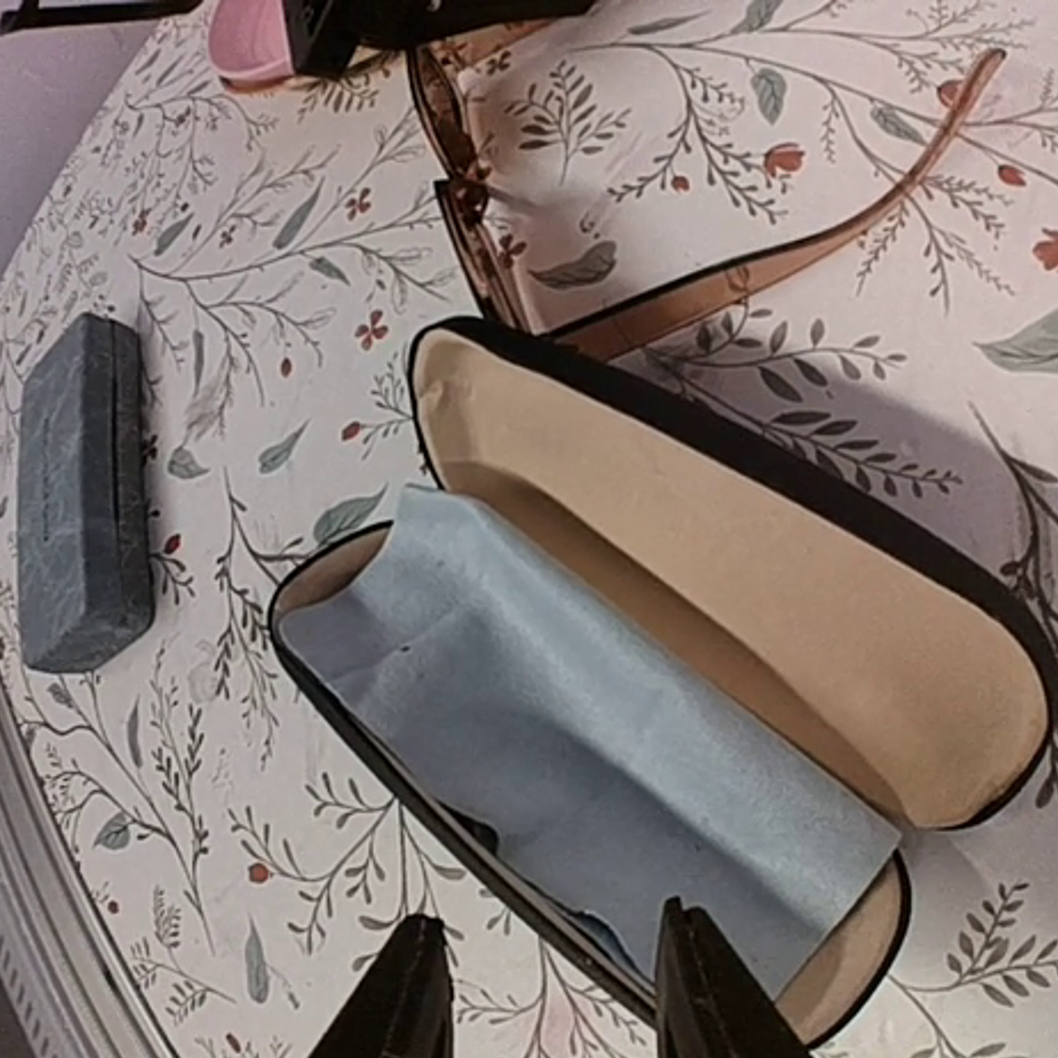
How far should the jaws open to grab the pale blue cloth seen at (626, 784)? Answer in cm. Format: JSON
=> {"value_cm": 5.2}
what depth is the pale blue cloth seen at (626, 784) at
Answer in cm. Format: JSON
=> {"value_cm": 15.8}
